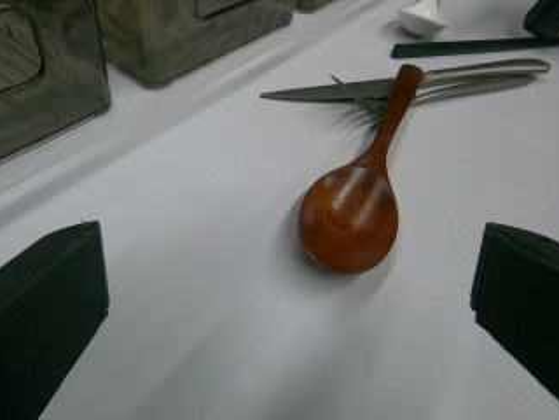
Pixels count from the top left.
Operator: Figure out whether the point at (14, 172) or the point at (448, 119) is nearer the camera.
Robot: the point at (14, 172)
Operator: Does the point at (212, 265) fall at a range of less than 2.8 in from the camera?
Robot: nope
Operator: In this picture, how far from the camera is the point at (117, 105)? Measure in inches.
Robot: 8.0 in
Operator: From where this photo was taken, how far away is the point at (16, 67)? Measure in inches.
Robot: 8.1 in
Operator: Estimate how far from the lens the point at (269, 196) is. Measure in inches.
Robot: 7.1 in
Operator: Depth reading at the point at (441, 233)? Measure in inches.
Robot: 7.3 in
